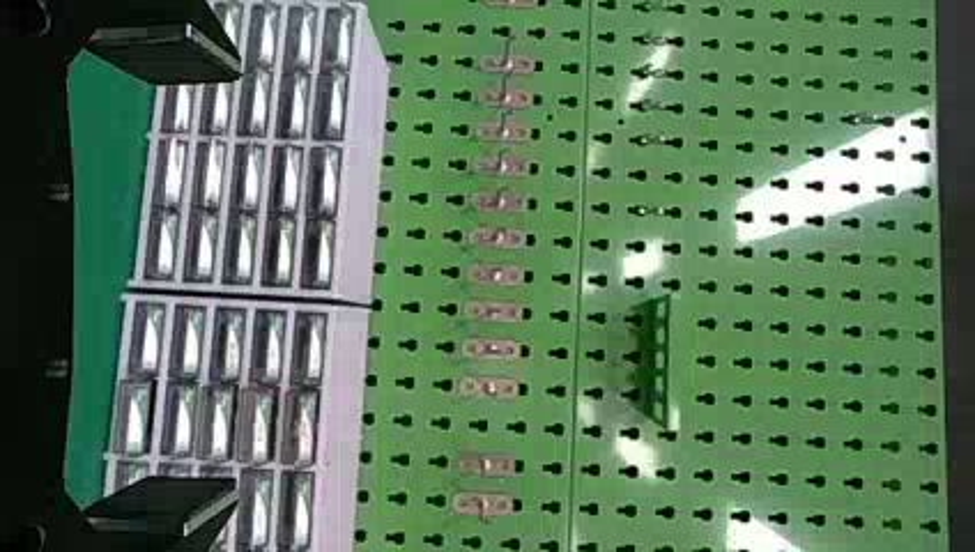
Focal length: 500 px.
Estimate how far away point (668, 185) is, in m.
0.680
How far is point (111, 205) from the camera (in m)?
0.493
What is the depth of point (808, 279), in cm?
66.8
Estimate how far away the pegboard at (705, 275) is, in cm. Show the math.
Real size ≈ 75.8 cm
Edges: (378, 275), (937, 275)
Apparent size = 937 - 378 = 559 px
Depth = focal length × real size / apparent size = 500 × 75.8 / 559 = 67.8 cm
